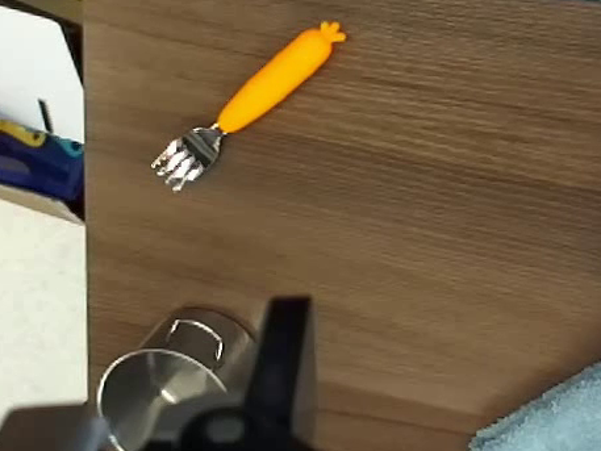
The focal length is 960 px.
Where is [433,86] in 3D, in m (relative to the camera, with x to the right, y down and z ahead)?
(0.076, -0.080, 0.547)

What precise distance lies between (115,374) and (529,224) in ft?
0.890

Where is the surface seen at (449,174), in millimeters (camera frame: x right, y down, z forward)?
(88, -30, 566)

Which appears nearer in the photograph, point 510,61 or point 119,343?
point 510,61

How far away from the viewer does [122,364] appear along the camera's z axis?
613mm

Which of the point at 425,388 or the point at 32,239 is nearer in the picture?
the point at 425,388

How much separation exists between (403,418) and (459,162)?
0.628 ft

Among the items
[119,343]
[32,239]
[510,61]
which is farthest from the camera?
[32,239]

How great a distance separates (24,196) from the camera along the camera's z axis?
1218mm

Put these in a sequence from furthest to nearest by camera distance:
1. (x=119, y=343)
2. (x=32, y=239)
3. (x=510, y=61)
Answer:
1. (x=32, y=239)
2. (x=119, y=343)
3. (x=510, y=61)

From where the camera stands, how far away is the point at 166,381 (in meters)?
0.605

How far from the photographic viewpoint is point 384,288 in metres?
0.612

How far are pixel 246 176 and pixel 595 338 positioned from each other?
0.238 metres

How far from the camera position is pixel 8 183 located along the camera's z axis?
1.218 m

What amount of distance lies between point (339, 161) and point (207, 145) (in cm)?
8.1

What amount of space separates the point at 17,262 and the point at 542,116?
1.167 metres

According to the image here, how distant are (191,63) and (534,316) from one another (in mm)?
260

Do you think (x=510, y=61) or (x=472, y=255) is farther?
(x=472, y=255)

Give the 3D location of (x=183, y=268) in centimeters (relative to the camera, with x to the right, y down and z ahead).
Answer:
(-7.6, 2.9, 65.3)

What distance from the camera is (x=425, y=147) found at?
564 mm

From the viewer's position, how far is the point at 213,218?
0.631m

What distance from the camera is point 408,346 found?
2.051 feet

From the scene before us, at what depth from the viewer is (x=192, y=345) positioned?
0.607 metres
